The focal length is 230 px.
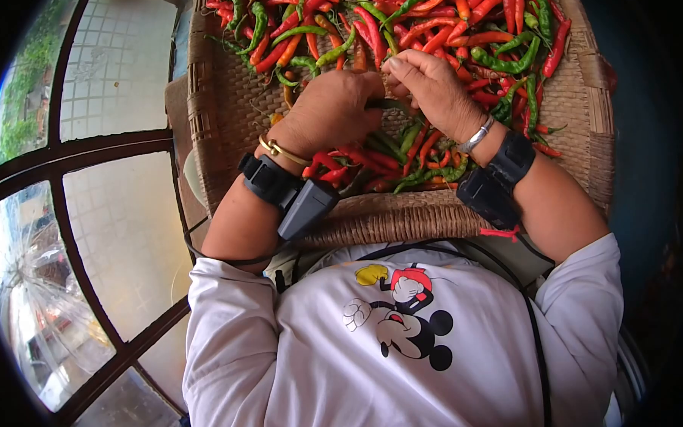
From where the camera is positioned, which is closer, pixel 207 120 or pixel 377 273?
pixel 377 273

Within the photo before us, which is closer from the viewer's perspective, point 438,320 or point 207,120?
point 438,320

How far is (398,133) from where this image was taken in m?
0.310

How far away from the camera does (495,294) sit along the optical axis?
0.183 m

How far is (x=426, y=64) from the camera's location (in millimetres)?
182

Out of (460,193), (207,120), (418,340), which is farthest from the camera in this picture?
(207,120)

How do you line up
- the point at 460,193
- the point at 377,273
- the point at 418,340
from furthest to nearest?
1. the point at 377,273
2. the point at 460,193
3. the point at 418,340

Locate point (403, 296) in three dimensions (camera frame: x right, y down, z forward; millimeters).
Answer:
(58, 78, 206)

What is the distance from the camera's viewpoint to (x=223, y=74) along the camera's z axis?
0.899 ft

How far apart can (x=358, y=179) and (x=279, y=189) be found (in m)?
0.140

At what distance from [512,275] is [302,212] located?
275mm

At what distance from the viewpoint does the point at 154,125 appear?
75.3cm

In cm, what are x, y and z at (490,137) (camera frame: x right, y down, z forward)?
(13.7, -6.9, 17.4)

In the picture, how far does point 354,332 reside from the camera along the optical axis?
0.169 meters

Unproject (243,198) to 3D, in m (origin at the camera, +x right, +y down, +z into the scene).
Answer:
(-0.096, -0.014, 0.215)

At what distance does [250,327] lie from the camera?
0.180 m

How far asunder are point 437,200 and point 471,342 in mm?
177

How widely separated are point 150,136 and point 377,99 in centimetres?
110.3

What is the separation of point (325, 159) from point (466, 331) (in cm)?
26.9

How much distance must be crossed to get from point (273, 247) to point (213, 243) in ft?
0.227

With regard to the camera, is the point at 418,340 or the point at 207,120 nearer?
the point at 418,340

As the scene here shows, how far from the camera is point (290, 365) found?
6.02 inches

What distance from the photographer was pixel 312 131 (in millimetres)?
203
